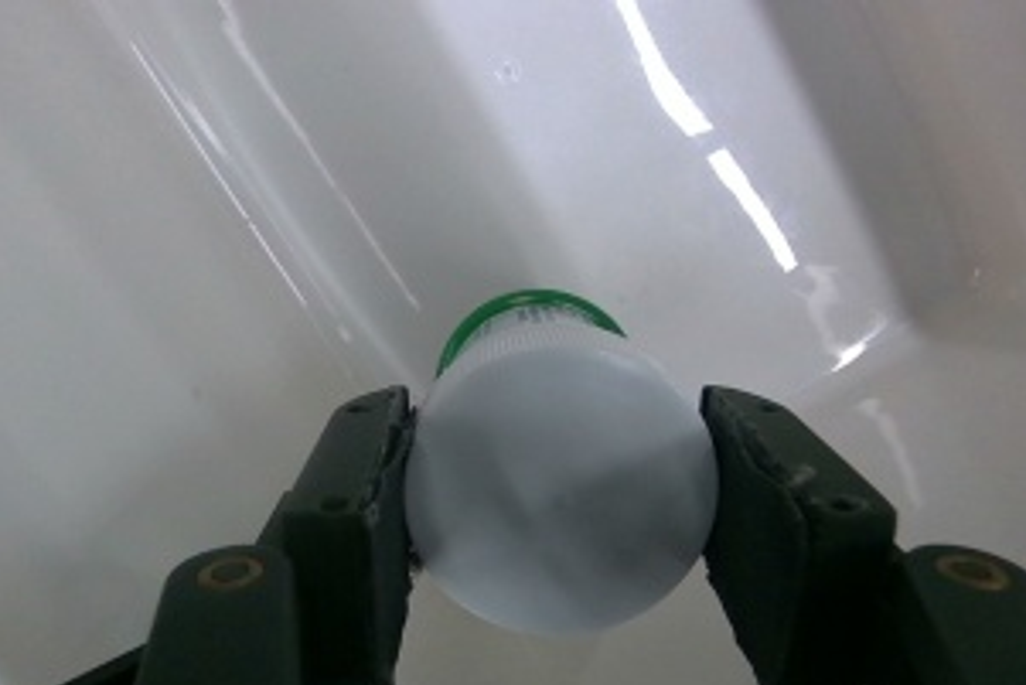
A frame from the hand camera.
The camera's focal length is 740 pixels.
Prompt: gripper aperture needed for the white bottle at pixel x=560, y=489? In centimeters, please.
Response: Roughly 3.8 centimeters.

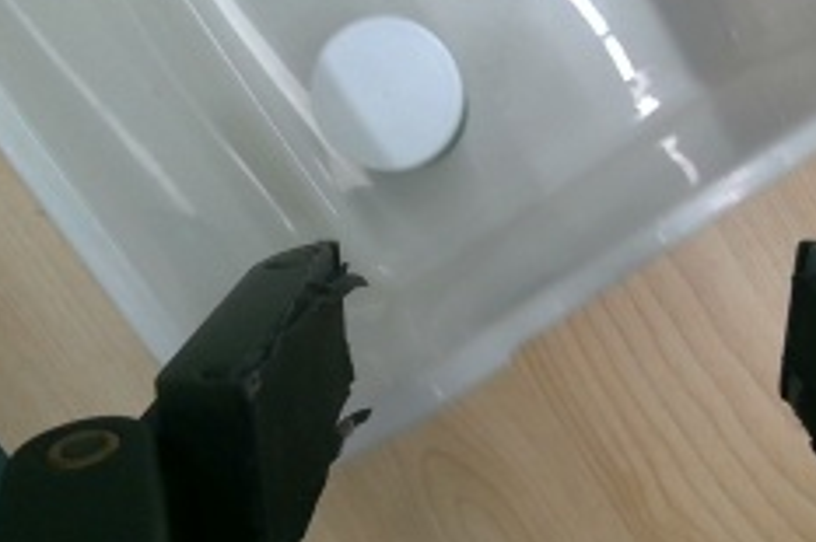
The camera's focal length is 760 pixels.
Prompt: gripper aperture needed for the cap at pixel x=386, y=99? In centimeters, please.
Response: Roughly 4.0 centimeters.

